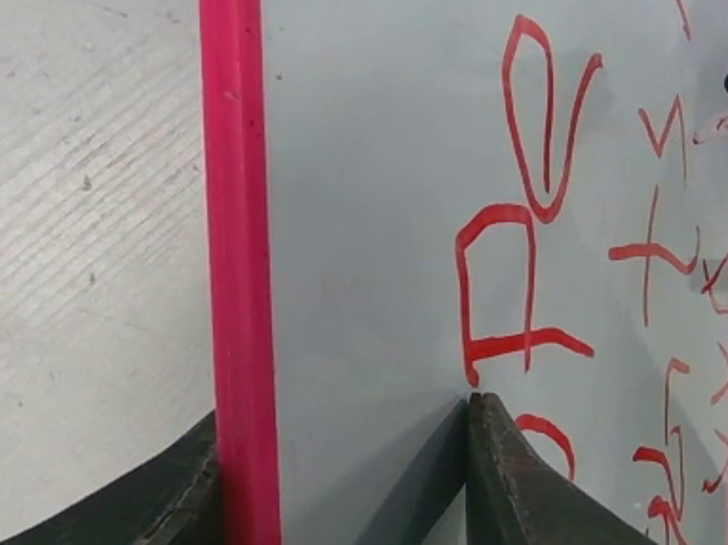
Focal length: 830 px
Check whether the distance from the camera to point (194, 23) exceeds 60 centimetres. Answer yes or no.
no
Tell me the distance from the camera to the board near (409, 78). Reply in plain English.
Measured from the camera, the board near (409, 78) is 13.0 centimetres away.
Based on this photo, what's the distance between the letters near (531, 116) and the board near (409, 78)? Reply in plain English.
The real-world distance between the letters near (531, 116) and the board near (409, 78) is approximately 4.6 centimetres.
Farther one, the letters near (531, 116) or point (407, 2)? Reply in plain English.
Comparing point (407, 2) and the letters near (531, 116), the more distant object is the letters near (531, 116).
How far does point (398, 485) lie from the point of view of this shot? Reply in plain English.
Point (398, 485) has a depth from the camera of 12.6 centimetres.
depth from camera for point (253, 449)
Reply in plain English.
Point (253, 449) sits 10.1 centimetres from the camera.
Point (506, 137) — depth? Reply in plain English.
Looking through the camera, point (506, 137) is about 15.8 centimetres away.
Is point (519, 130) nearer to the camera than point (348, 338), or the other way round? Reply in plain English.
Comparing point (348, 338) with point (519, 130), the nearer to the camera is point (348, 338).
